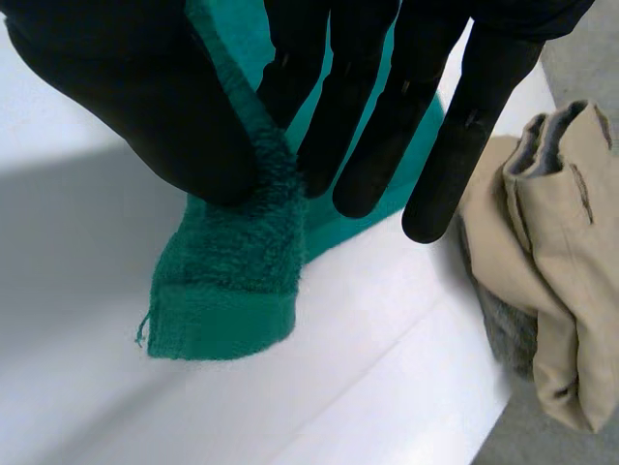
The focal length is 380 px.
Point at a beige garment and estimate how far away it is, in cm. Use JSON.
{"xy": [540, 202], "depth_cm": 25.5}
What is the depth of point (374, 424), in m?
0.292
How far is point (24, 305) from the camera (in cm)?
16.7
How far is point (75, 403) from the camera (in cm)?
17.7
